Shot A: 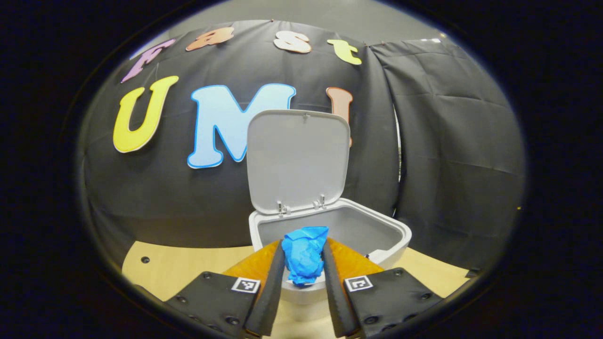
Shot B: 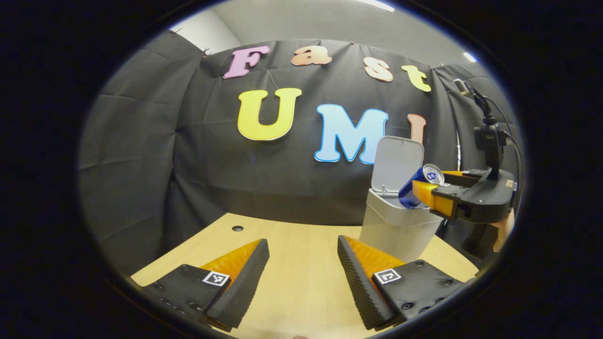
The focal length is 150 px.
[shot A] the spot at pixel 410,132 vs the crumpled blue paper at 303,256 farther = The spot at pixel 410,132.
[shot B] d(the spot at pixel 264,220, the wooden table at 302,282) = 19.0 inches.
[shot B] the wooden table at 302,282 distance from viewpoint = 13.4 inches.
